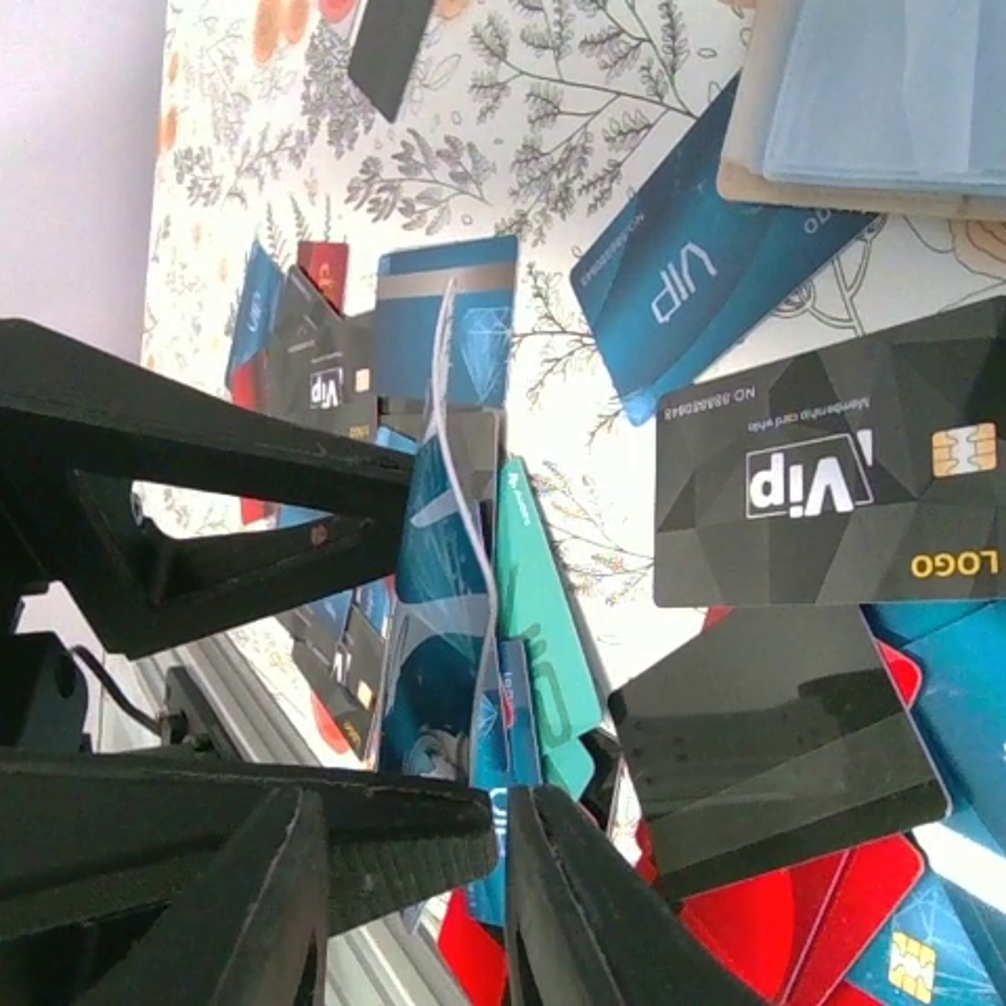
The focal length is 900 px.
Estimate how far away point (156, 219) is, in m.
0.645
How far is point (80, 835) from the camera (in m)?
0.093
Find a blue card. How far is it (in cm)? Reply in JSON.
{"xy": [698, 260], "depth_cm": 21.7}
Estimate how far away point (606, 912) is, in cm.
6.4
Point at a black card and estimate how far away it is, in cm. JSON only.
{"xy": [841, 462], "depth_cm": 18.2}
